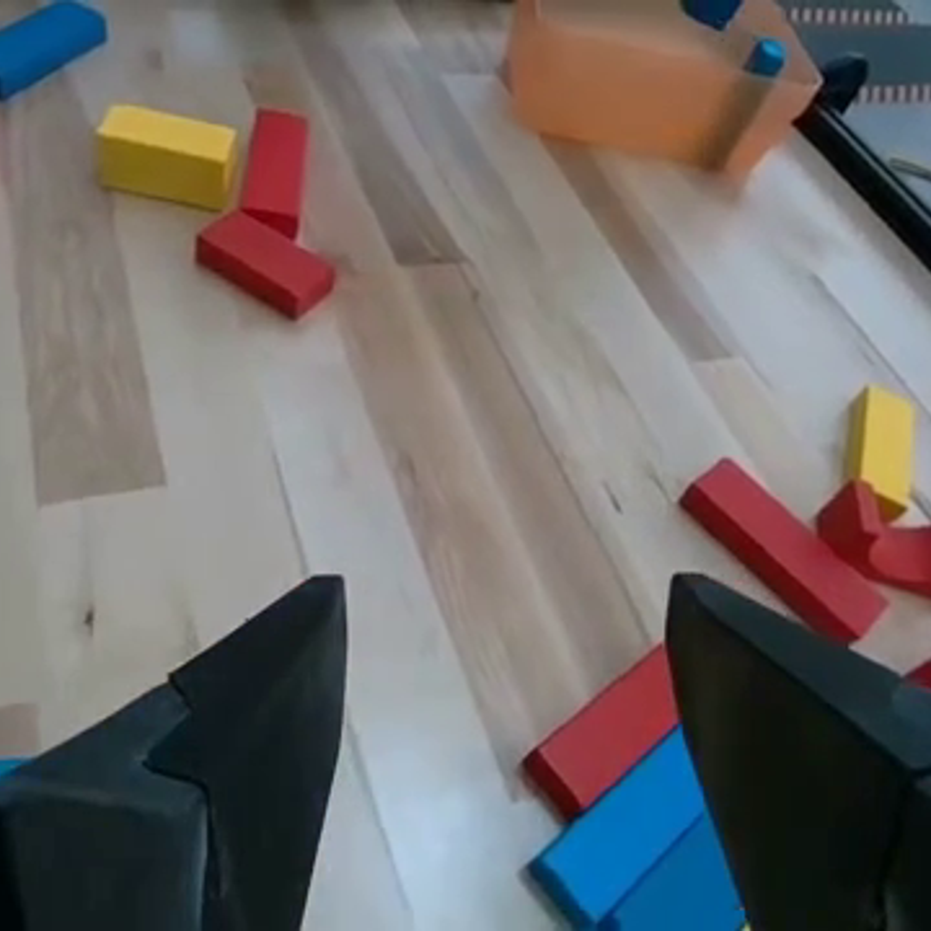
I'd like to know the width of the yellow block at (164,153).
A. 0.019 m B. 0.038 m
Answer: B. 0.038 m
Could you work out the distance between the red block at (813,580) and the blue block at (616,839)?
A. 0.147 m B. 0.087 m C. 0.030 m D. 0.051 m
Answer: A. 0.147 m
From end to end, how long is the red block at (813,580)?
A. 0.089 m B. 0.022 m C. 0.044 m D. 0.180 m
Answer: A. 0.089 m
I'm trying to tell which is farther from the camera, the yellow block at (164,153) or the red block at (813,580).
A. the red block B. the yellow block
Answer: B. the yellow block
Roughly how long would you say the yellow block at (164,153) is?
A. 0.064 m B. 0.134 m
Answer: A. 0.064 m
